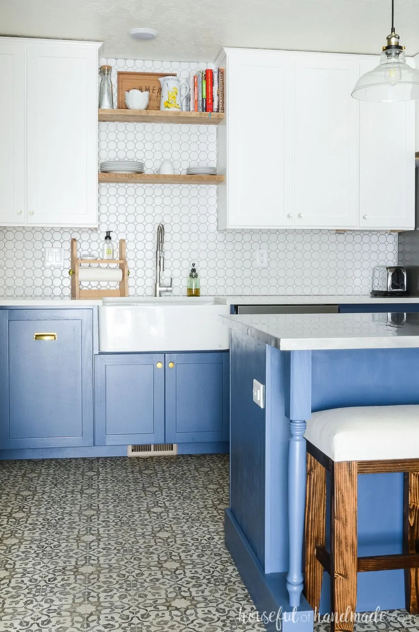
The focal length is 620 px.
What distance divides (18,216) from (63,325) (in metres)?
0.77

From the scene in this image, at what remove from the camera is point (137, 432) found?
369cm

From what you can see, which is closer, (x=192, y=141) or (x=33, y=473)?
(x=33, y=473)

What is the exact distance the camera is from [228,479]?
3.35 meters

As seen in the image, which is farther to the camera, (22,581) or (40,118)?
(40,118)

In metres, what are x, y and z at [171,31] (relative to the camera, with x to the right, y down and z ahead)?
(-0.23, -1.70, 3.68)

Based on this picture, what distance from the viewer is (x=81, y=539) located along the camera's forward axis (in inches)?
100

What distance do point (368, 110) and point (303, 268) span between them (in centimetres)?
114

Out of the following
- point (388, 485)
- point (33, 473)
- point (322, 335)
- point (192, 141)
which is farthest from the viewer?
point (192, 141)

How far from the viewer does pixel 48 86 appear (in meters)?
3.78

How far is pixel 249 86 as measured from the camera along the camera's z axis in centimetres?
393

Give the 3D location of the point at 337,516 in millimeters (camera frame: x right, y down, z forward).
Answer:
(336, 525, 1612)

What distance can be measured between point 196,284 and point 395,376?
2.37 meters

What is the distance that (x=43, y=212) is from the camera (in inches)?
150

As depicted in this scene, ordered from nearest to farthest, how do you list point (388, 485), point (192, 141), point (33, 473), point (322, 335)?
1. point (322, 335)
2. point (388, 485)
3. point (33, 473)
4. point (192, 141)

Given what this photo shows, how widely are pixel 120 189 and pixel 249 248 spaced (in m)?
0.98

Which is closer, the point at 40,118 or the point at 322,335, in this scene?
the point at 322,335

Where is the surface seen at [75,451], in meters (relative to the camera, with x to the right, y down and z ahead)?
(-0.80, 0.81, 3.68)

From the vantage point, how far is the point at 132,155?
13.8 feet

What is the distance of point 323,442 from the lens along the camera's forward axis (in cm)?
168

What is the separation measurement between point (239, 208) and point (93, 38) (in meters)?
1.38

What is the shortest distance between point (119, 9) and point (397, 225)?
2201 millimetres

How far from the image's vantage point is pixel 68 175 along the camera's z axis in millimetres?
3820
